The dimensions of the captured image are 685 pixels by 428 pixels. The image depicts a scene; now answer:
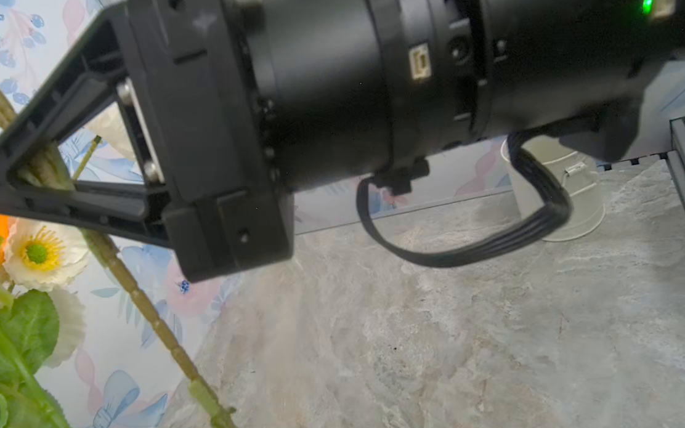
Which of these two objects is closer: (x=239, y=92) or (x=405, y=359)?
(x=239, y=92)

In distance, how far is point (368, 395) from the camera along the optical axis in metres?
0.516

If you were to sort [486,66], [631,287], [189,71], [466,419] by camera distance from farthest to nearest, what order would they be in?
[631,287], [466,419], [486,66], [189,71]

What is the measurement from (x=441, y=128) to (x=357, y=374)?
0.478 meters

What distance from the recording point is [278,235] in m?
0.098

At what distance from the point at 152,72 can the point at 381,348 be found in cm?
52.3

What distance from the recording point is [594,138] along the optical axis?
141mm

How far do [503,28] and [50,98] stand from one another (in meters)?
0.130

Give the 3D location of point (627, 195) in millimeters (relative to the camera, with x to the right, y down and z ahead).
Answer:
(350, -19, 575)

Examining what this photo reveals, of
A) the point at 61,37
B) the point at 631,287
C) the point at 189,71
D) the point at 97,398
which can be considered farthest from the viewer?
the point at 61,37

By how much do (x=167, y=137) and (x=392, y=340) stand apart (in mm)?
515

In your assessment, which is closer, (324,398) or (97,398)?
(324,398)

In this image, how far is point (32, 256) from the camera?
21.0 centimetres

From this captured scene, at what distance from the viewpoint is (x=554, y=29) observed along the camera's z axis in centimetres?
11.4

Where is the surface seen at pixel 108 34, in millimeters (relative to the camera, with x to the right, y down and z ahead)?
(-64, -45, 106)

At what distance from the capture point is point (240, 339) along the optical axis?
70.3 cm

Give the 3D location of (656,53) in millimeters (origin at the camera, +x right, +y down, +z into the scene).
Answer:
(81, -39, 124)

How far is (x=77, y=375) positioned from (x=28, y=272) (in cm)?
49.0

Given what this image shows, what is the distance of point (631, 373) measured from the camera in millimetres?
418

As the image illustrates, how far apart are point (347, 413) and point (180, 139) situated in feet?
1.606

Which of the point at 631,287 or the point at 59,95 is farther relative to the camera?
the point at 631,287

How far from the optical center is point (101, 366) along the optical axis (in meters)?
0.608

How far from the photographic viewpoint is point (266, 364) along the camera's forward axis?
634 mm
